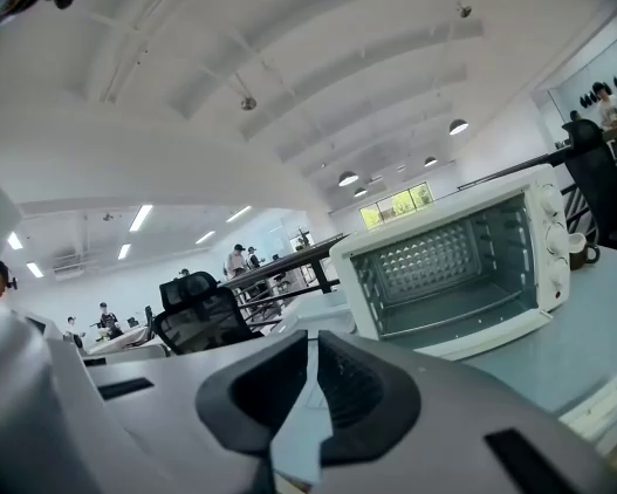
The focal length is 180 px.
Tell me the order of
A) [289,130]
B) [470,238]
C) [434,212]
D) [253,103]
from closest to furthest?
[434,212] → [470,238] → [253,103] → [289,130]

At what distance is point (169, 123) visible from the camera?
184.7 cm

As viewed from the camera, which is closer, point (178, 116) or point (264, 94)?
point (178, 116)

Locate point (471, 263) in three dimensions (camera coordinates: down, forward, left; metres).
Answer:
(0.051, 0.399, -0.468)

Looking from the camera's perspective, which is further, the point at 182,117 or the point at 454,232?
the point at 182,117

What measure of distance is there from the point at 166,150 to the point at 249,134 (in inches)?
74.53

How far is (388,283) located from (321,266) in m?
0.578

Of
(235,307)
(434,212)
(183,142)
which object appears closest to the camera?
(434,212)

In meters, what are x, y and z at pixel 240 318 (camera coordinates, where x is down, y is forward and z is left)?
(0.465, 1.062, 0.439)

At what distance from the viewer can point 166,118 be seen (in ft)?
5.924

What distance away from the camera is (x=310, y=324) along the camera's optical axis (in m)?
0.653

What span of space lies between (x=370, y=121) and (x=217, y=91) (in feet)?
10.983

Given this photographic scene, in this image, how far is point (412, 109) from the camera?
3.219m

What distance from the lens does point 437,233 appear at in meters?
0.427

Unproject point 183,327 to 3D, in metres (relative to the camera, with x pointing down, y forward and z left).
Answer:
(0.432, 0.795, 0.674)

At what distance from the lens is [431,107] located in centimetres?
310.2

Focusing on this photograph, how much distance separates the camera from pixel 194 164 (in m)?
2.221

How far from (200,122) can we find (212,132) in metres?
0.284

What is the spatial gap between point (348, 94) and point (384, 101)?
0.924 meters

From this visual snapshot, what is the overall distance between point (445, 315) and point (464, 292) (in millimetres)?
104

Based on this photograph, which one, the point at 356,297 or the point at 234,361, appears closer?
the point at 234,361

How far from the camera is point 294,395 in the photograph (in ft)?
0.287

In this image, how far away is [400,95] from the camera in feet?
9.427
